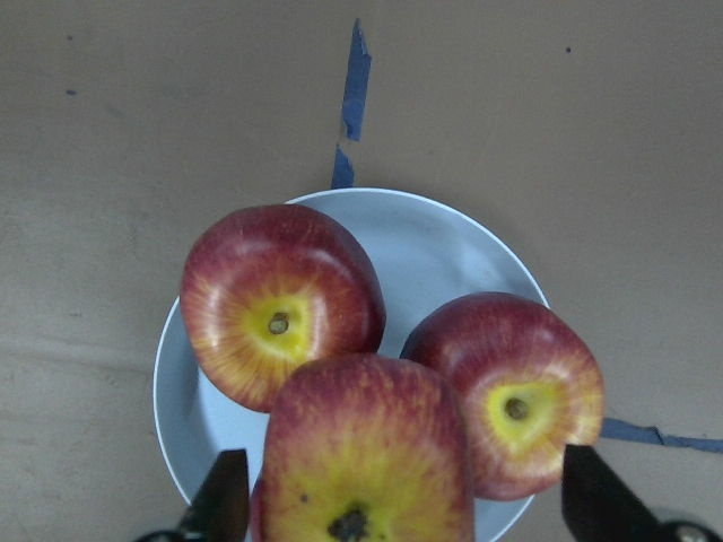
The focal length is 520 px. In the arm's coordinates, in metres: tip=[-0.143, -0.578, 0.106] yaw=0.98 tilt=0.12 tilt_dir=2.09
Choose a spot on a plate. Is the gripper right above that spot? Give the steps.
Plate: pixel (433, 256)
Where the gripper would land: (402, 461)
Offset right in the picture ≈ 0.024 m
Offset up in the picture ≈ 0.064 m
Picture right, in the arm's axes = (cos(yaw), sin(yaw)) = (cos(0.98), sin(0.98)) = (0.557, 0.830)
Picture up, in the arm's axes = (-sin(yaw), cos(yaw)) = (-0.830, 0.557)
Move = offset right × picture right + offset up × picture up = 0.024 × (0.557, 0.830) + 0.064 × (-0.830, 0.557) = (-0.040, 0.056) m
Target = tip + move = (-0.143, -0.578) + (-0.040, 0.056) = (-0.183, -0.522) m
Length of the move = √((-0.040)² + 0.056²) = 0.069 m
Lined up (within 0.02 m)? 0.069 ≥ 0.02, so no
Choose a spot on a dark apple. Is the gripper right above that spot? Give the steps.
Dark apple: pixel (282, 293)
Where the gripper would land: (402, 461)
Offset right in the picture ≈ -0.037 m
Offset up in the picture ≈ 0.052 m
Picture right, in the arm's axes = (cos(yaw), sin(yaw)) = (cos(0.98), sin(0.98)) = (0.557, 0.830)
Picture up, in the arm's axes = (-sin(yaw), cos(yaw)) = (-0.830, 0.557)
Move = offset right × picture right + offset up × picture up = -0.037 × (0.557, 0.830) + 0.052 × (-0.830, 0.557) = (-0.064, -0.002) m
Target = tip + move = (-0.143, -0.578) + (-0.064, -0.002) = (-0.207, -0.580) m
Length of the move = √((-0.064)² + (-0.002)²) = 0.064 m
Lined up (within 0.02 m)? 0.064 ≥ 0.02, so no
